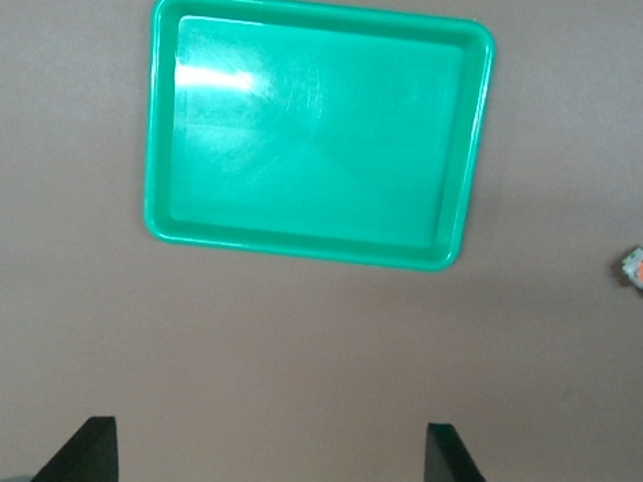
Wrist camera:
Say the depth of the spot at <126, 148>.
55.4 cm
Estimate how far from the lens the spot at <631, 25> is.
54.1 cm
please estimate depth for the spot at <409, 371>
61.7 cm
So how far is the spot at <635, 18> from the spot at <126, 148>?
53.8 cm
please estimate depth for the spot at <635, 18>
54.0 cm
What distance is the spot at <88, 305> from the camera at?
59.0 cm
